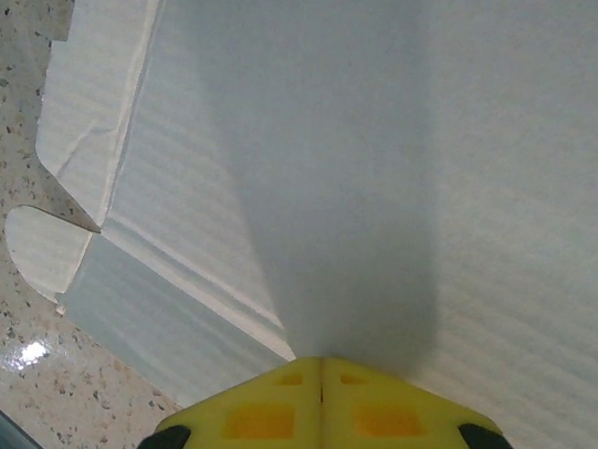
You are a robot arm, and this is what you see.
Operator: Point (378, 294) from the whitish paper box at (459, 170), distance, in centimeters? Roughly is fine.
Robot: 3 centimeters
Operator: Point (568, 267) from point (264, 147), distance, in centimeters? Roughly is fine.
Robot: 6 centimeters
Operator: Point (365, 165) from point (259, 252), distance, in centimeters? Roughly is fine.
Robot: 3 centimeters
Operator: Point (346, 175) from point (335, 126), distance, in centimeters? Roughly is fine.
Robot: 1 centimeter
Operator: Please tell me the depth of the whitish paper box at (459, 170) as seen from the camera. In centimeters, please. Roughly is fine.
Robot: 8 centimeters
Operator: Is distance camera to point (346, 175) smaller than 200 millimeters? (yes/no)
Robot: yes
